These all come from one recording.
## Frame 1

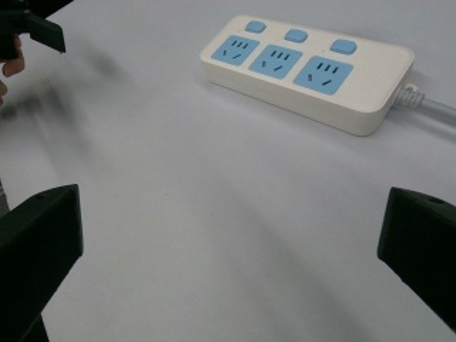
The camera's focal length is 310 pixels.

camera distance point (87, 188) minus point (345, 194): 5.3 centimetres
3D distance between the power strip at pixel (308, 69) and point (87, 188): 21.8 centimetres
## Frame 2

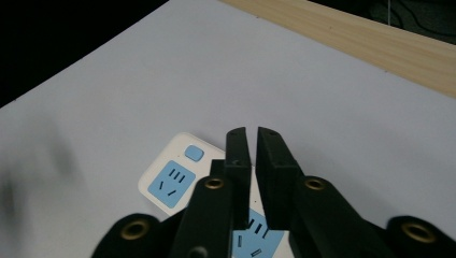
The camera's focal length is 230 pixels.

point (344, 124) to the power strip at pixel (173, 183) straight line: 17.0 centimetres
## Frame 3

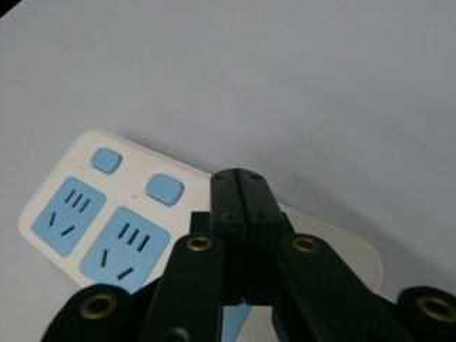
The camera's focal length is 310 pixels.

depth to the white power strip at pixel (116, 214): 14.1 centimetres
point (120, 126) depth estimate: 21.1 centimetres
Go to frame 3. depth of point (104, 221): 14.1 centimetres
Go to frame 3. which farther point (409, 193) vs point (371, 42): Point (371, 42)
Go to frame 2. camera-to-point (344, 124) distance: 22.5 centimetres
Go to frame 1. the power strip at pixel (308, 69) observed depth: 25.1 centimetres
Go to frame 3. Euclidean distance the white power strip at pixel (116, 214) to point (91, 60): 17.8 centimetres
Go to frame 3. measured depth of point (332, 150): 15.9 centimetres
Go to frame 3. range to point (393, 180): 14.5 centimetres
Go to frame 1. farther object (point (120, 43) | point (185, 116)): Point (120, 43)
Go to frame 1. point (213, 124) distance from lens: 28.2 centimetres
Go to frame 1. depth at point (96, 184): 27.7 centimetres
